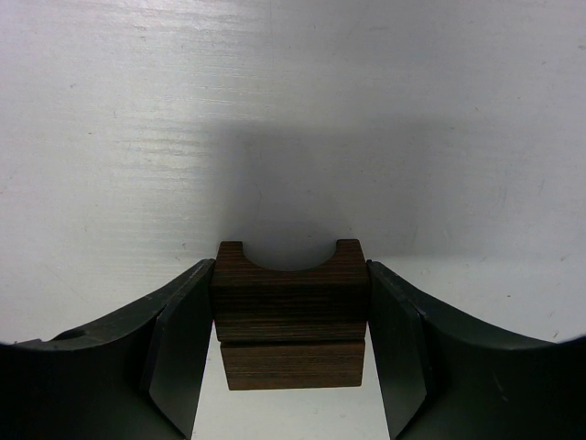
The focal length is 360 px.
### Which has the lower depth value, the arched notch at [291, 289] or point [427, 279]?
the arched notch at [291, 289]

### Give the depth of point [336, 242] relative to the camera.
155 millimeters

### What's the range from the camera to point [54, 256]?
158 millimeters

### How far is point [348, 322] from me, looking through this camera?
138 millimeters

### Please tell me the depth of point [352, 357] as seen from the camera.
148 millimeters

### Let me know the depth of point [274, 352].
145 millimeters

### Determine whether point [385, 204] is positioned at a distance of less than 300 millimeters from the camera. Return a boolean.
true

